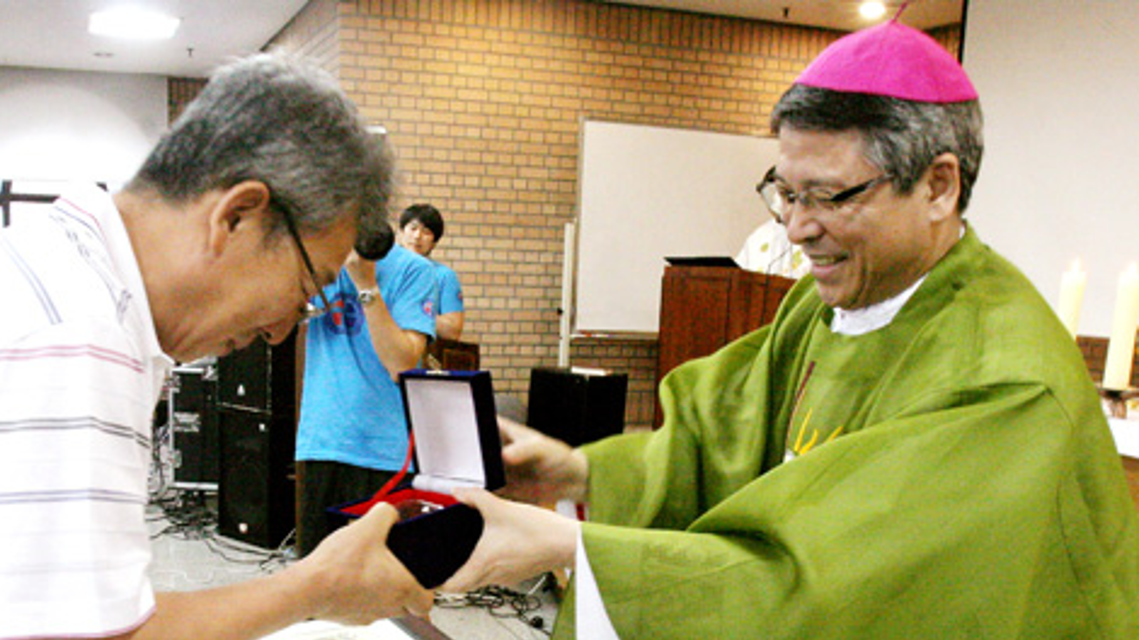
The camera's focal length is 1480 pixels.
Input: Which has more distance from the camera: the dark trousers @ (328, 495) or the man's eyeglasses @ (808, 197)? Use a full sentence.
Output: Out of the man's eyeglasses @ (808, 197) and the dark trousers @ (328, 495), the one further from the camera is the dark trousers.
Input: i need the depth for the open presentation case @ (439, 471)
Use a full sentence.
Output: Looking through the camera, the open presentation case @ (439, 471) is about 4.8 feet away.
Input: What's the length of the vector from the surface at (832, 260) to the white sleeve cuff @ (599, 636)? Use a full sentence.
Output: Going straight from the surface at (832, 260) to the white sleeve cuff @ (599, 636) covers 1.3 feet.
